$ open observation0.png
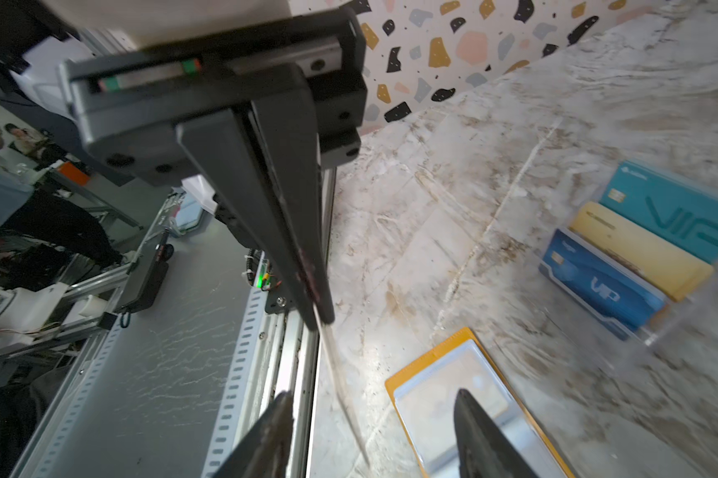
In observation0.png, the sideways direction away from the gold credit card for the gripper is left.
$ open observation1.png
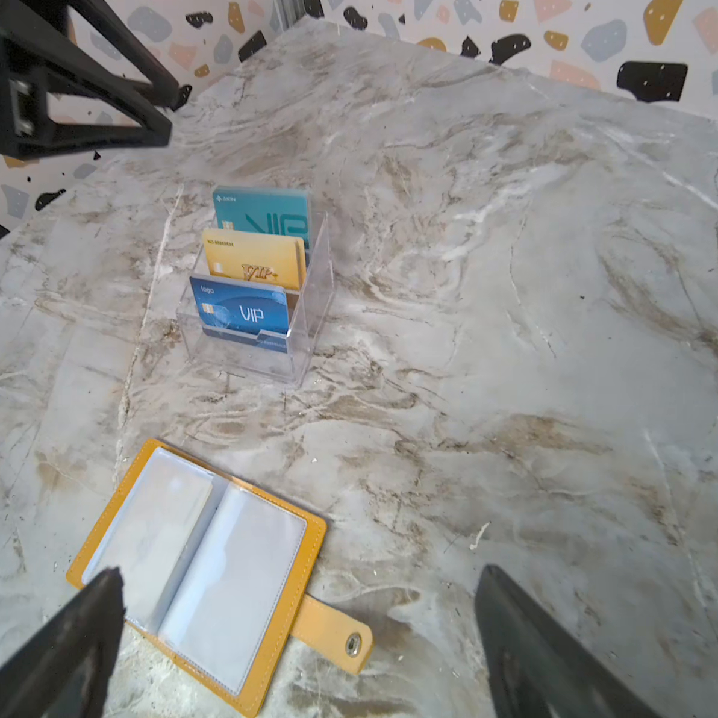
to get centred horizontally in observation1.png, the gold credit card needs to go right.
